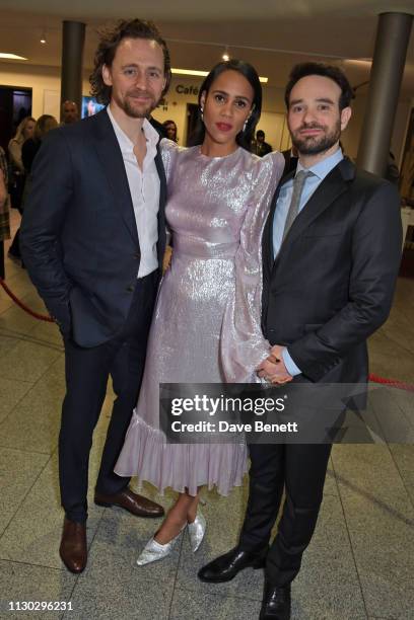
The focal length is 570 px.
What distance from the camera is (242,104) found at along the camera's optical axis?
2123 millimetres

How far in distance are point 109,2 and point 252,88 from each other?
23.8 ft

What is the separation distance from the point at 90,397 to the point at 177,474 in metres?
0.47

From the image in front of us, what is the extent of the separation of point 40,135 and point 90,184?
5716 millimetres

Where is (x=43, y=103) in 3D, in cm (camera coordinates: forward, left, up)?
(1795, 518, 653)

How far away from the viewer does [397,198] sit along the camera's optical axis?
1.76 m

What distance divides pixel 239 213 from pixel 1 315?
394 cm

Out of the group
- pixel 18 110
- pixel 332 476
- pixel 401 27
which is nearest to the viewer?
pixel 332 476

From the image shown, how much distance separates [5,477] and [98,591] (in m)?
0.91

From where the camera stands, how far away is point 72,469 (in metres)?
2.36

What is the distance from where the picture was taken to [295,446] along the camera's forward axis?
1.99 meters

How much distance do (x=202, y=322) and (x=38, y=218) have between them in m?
0.70

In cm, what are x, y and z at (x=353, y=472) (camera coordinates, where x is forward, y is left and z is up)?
(325, -84, -93)

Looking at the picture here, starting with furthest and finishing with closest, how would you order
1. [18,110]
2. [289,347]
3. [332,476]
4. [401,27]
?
[18,110] > [401,27] > [332,476] > [289,347]

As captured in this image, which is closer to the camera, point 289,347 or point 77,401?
point 289,347

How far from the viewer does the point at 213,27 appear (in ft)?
29.9

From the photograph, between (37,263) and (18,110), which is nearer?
(37,263)

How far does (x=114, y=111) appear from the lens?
83.2 inches

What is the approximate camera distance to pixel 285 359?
6.19 ft

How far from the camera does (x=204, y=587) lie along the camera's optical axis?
2281mm

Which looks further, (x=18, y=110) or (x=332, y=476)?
(x=18, y=110)

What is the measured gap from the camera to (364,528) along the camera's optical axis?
275cm

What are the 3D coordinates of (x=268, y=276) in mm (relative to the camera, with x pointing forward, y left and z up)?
(1995, -216, 119)
